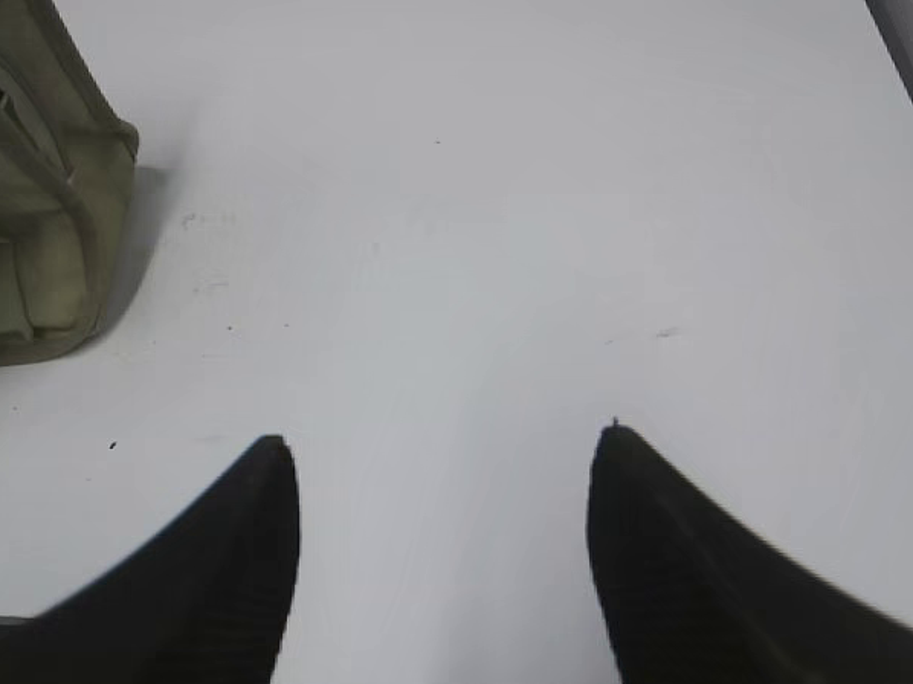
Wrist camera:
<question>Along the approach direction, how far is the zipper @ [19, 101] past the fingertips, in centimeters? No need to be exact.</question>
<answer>about 25 centimeters</answer>
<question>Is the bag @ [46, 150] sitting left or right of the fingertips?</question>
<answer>left</answer>
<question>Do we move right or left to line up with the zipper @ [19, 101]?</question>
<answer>left</answer>
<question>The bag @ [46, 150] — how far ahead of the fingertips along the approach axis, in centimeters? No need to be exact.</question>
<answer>about 26 centimeters</answer>
